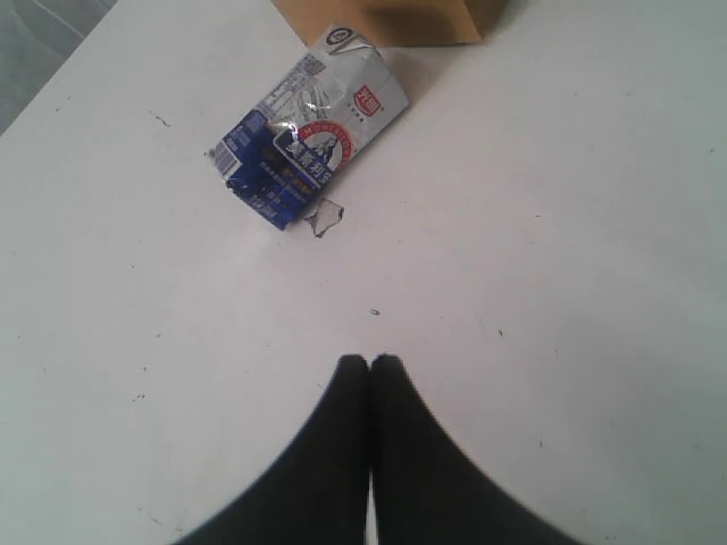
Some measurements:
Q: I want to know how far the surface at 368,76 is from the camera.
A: 10.5 inches
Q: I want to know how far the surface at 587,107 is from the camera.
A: 9.4 inches
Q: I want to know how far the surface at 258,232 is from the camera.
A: 12.2 inches
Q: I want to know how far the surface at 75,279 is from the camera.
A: 15.1 inches
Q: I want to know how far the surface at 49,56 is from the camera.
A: 25.1 inches
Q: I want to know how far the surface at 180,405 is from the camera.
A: 10.9 inches
